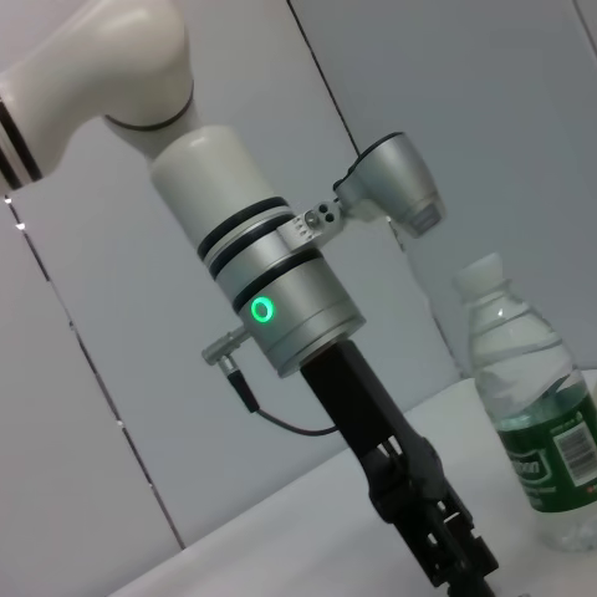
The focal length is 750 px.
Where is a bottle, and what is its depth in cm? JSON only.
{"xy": [532, 388], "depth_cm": 42.1}
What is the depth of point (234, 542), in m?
0.752
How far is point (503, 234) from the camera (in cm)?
79.2
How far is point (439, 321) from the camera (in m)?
0.973
